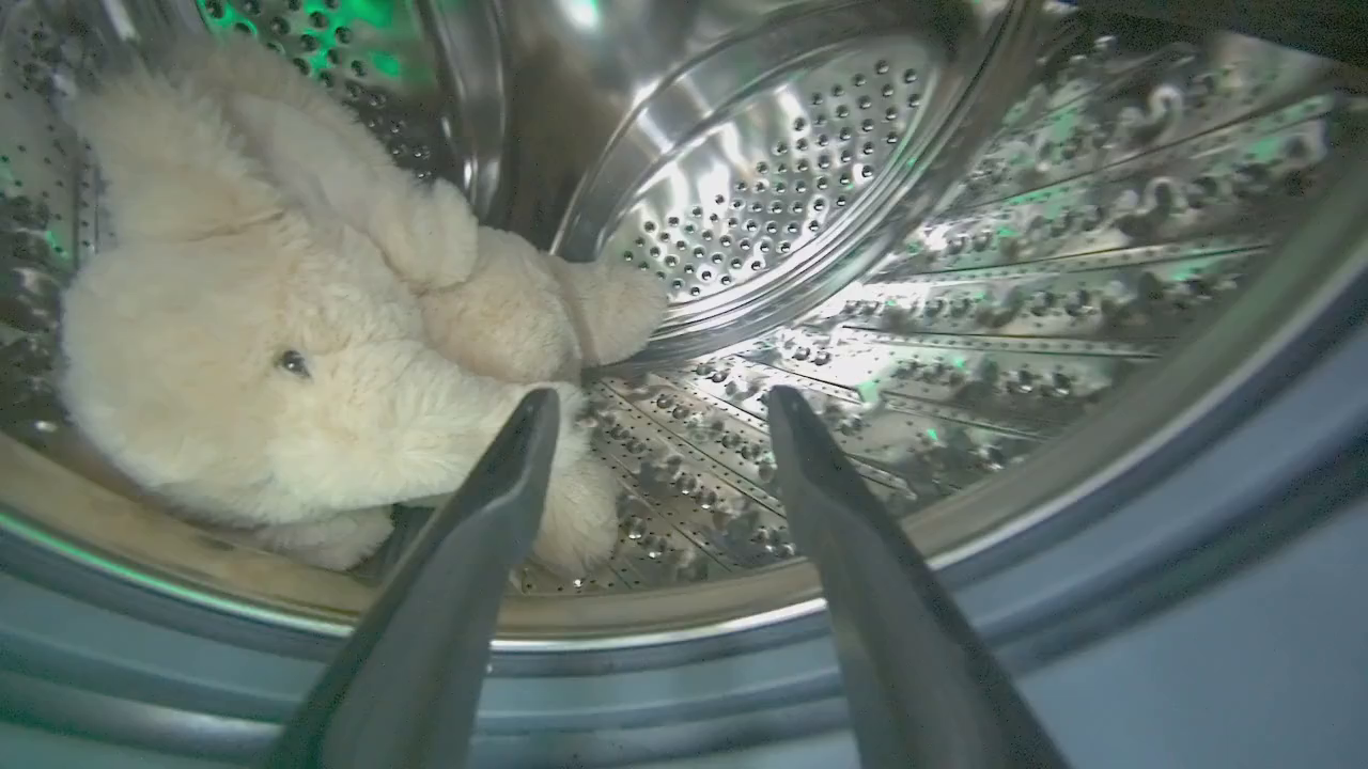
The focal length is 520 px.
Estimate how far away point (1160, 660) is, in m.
0.105
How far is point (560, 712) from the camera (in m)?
0.147
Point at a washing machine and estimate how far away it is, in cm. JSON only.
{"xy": [1094, 473], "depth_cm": 13.0}
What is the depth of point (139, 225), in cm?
14.9
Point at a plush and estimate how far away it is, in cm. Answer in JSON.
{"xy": [315, 329], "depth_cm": 16.0}
